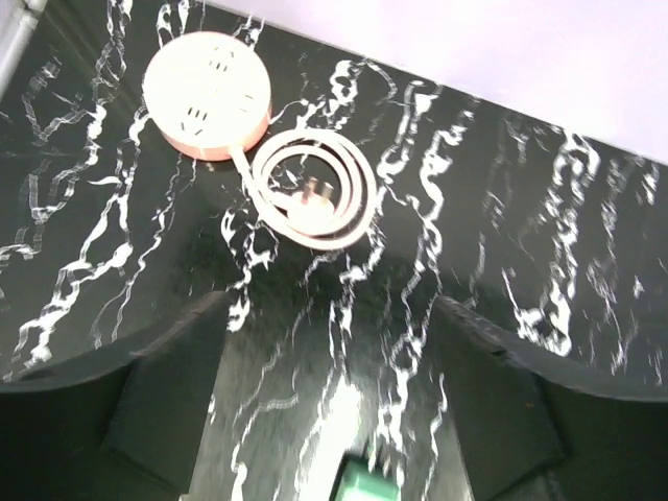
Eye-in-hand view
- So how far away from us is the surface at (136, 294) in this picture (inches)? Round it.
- The surface at (136, 294) sits about 13 inches away.
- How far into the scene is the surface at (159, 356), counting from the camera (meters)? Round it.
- It's roughly 0.09 meters from the lens.
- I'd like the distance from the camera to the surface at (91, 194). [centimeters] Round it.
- Looks like 34 centimeters.
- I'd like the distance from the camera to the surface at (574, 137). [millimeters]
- About 395 millimeters from the camera.
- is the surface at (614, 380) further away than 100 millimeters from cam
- Nope.
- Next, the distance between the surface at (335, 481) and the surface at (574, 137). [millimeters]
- 386 millimeters or so.
